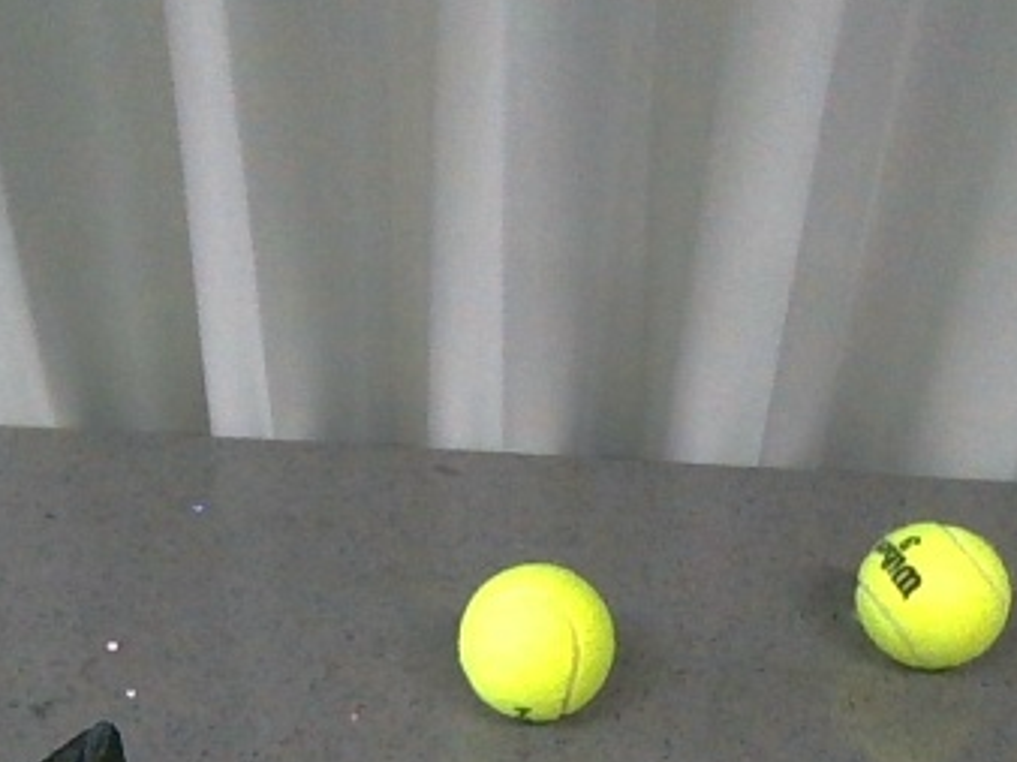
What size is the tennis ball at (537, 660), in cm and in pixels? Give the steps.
True size ≈ 6.6 cm
Endpoints: (537, 564), (537, 721)
Size in pixels = 721 − 564 = 157 px
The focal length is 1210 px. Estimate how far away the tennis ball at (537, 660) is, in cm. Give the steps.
Distance = focal length × true size / size in pixels = 1210 × 6.6 / 157 = 50.9 cm
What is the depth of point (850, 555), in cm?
66.3
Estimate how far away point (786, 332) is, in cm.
68.8
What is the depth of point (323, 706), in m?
0.53
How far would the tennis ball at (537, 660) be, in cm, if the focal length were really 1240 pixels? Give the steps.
Distance = focal length × true size / size in pixels = 1240 × 6.6 / 157 = 52.1 cm
